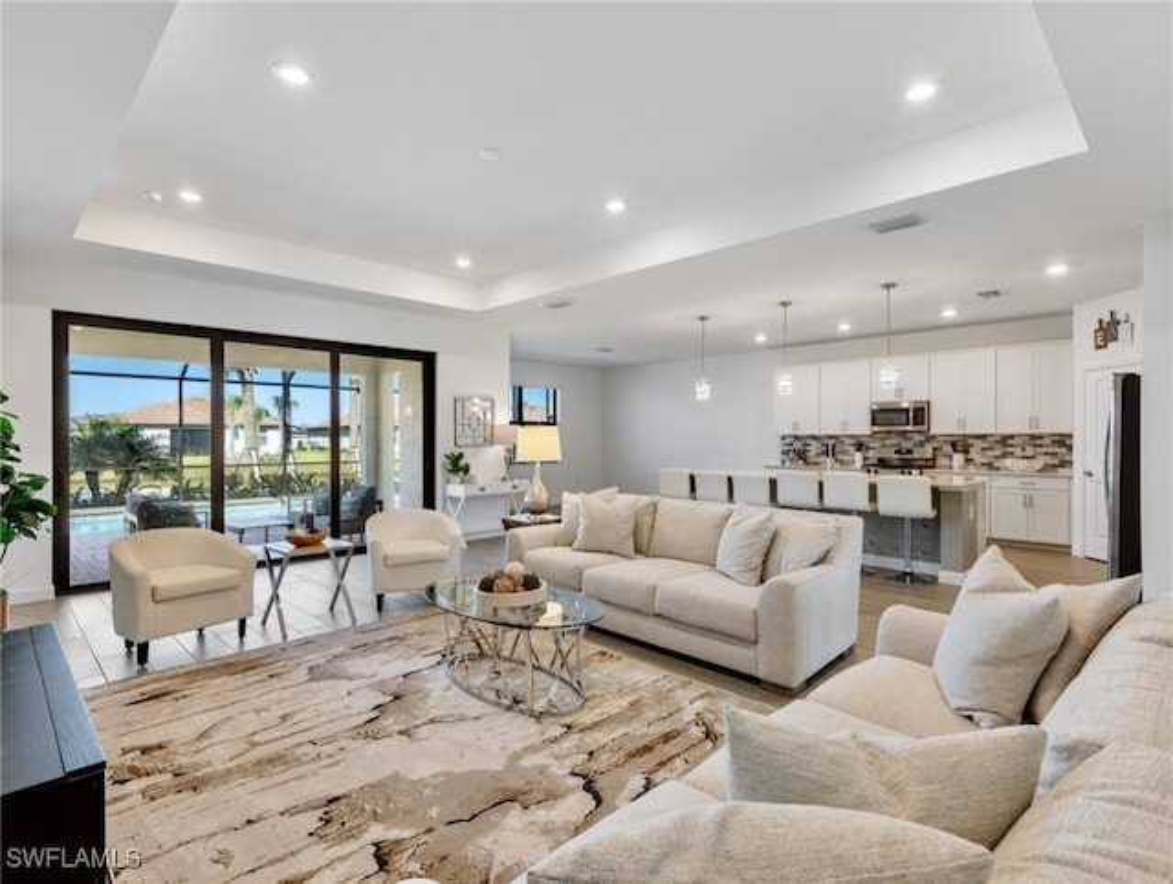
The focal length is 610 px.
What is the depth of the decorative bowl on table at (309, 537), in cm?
421.1
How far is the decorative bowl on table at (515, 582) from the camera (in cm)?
303.6
